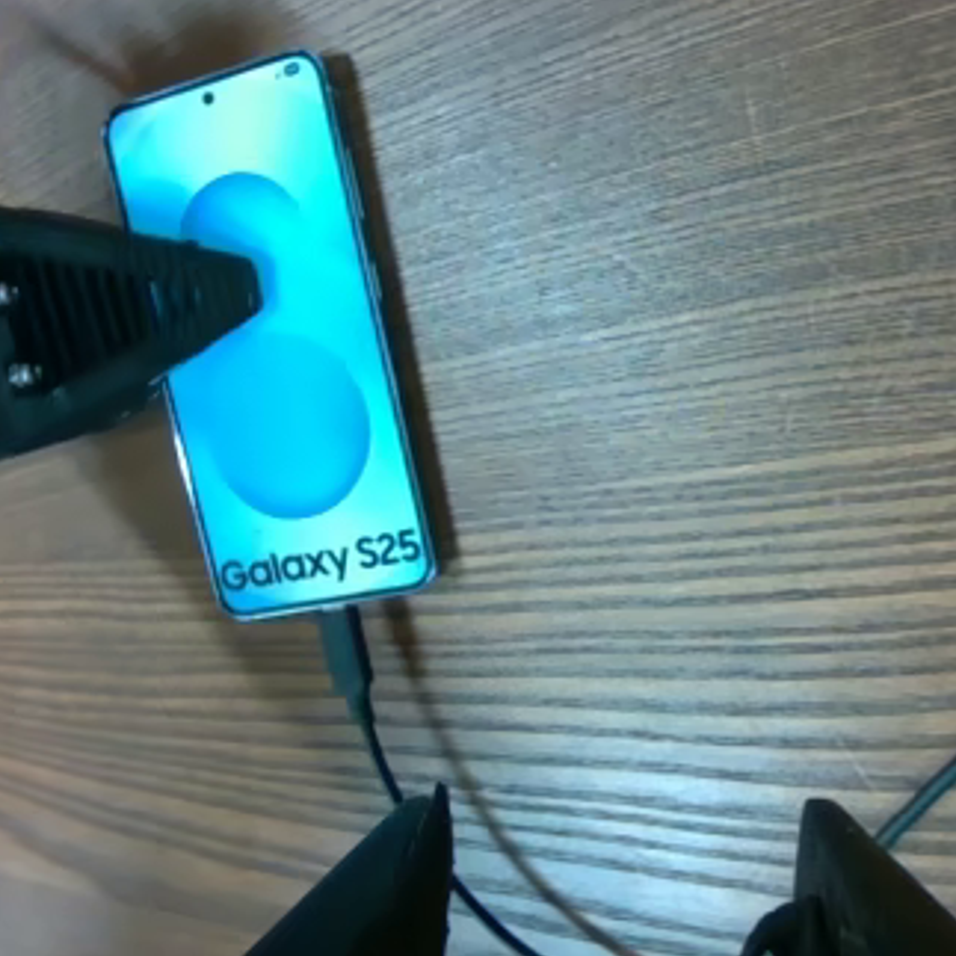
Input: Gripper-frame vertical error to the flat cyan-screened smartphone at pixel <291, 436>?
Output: Down by 0.025 m.
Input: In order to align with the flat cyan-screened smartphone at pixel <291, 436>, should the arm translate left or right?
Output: Left.
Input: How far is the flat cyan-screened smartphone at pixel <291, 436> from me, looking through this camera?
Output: 0.265 m.
